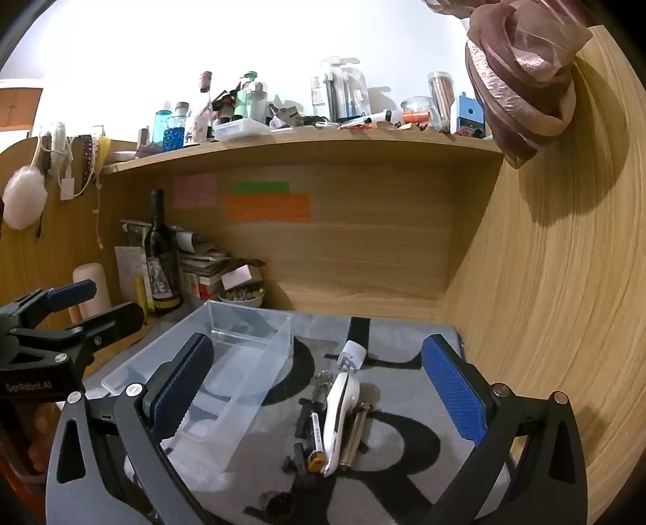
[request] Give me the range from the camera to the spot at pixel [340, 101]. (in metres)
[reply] 0.423 metres
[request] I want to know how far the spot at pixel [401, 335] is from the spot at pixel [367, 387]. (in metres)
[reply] 0.150 metres
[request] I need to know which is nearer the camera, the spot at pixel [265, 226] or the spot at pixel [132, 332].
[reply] the spot at pixel [132, 332]
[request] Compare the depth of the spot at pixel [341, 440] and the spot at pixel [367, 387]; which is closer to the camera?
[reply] the spot at pixel [341, 440]
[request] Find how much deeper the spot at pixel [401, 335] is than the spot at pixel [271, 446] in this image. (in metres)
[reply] 0.217 metres
